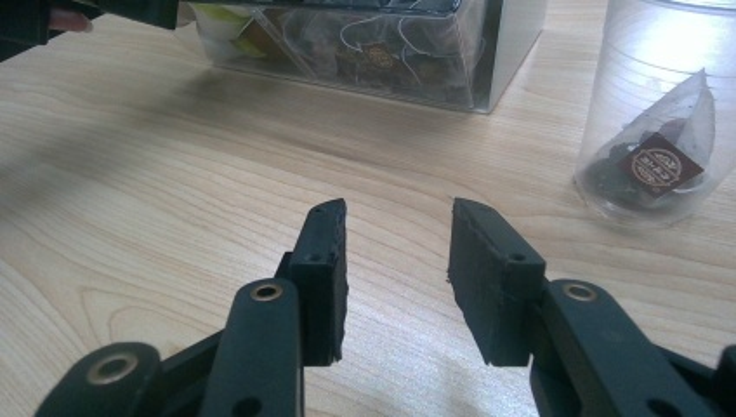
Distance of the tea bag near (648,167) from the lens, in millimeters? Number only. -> 143
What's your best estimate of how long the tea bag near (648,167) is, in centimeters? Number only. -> 5.1
